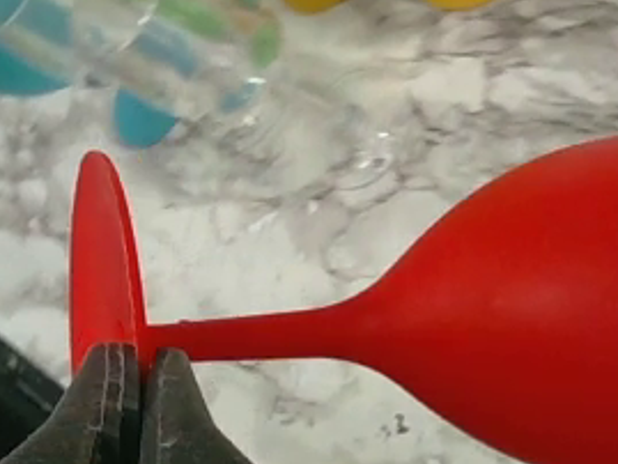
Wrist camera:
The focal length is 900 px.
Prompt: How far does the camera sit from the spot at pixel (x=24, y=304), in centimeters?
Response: 66.0 centimeters

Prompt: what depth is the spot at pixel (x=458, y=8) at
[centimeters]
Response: 48.2 centimeters

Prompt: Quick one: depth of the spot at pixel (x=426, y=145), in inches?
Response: 18.7 inches

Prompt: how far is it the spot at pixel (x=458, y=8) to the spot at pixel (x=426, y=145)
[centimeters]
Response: 7.4 centimeters

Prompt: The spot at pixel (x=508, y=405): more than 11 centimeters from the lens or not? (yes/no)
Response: yes

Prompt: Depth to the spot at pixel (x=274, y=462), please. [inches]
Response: 19.1 inches

